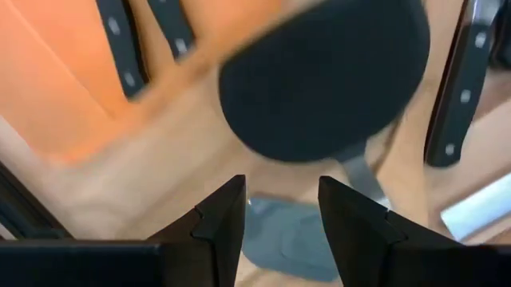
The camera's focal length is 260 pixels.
### To bring the grey spatula at pixel (291, 231) over to the black round-headed spatula at pixel (327, 76), does the robot need to move it down or up in the image?
up

### Looking at the picture, are the fingertips to the right or to the left of the black round-headed spatula at pixel (327, 76)?
left

### Is the grey spatula at pixel (291, 231) positioned on the right of my jaws? Write 1 for yes and 0 for no.
1

